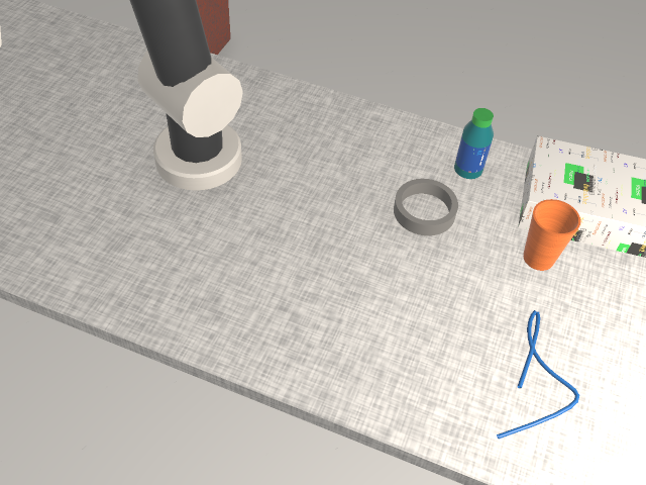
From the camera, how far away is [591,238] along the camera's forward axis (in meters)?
1.096

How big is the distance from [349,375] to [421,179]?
350 millimetres

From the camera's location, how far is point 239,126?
1.236 metres

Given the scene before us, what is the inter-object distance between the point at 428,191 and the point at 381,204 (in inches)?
3.10

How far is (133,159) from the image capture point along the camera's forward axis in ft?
3.864

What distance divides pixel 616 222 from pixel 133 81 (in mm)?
827

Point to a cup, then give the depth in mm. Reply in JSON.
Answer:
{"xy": [546, 241], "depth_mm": 1014}

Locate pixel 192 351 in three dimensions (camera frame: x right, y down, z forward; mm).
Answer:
(-170, 141, 963)

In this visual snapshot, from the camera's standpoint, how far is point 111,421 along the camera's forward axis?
159.3 cm

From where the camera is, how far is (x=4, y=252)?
41.37 inches

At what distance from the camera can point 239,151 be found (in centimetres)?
115.4

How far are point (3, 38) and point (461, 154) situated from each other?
858 millimetres

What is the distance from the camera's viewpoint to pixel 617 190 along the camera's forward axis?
1.095 m

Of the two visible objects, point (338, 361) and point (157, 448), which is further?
point (157, 448)

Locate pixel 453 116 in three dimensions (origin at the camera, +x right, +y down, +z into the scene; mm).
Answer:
(400, -384, 2266)

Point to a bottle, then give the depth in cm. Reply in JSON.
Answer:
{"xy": [474, 144], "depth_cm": 112.7}

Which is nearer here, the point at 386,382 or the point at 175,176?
the point at 386,382

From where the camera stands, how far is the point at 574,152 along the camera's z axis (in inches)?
45.01
